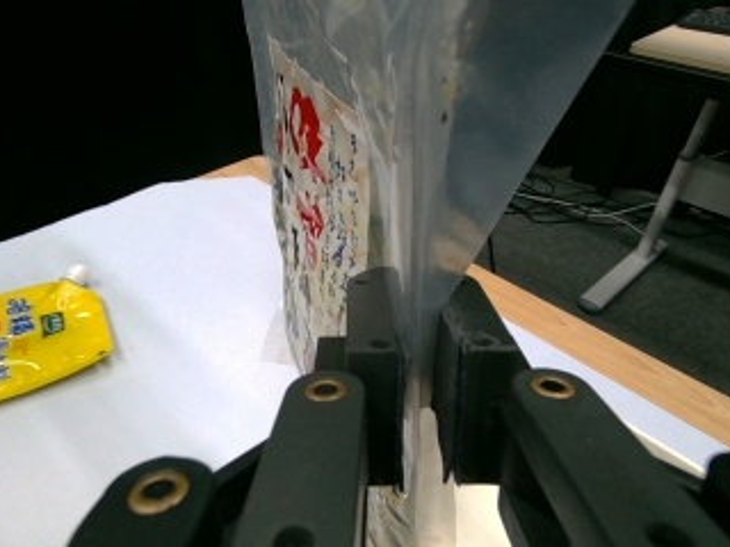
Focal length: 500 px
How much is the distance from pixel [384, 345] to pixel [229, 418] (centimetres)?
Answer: 35 centimetres.
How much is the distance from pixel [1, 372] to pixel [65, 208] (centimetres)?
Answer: 89 centimetres.
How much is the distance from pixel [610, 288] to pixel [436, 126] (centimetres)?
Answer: 164 centimetres.
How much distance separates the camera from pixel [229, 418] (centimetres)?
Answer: 40 centimetres.
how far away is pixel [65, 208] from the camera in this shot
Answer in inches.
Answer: 46 inches.
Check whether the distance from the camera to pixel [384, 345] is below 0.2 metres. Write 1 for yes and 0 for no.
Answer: 1
